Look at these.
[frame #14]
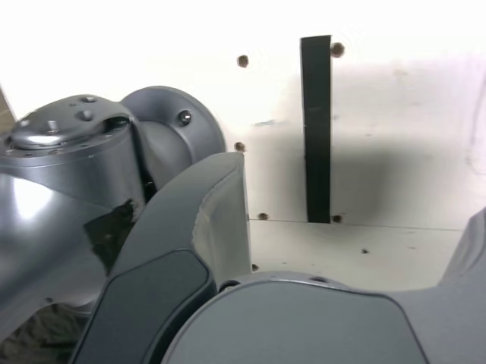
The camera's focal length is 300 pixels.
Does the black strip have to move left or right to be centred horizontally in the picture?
left
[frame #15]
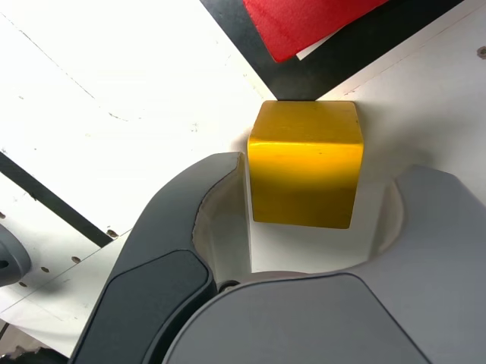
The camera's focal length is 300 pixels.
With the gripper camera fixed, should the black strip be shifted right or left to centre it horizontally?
right
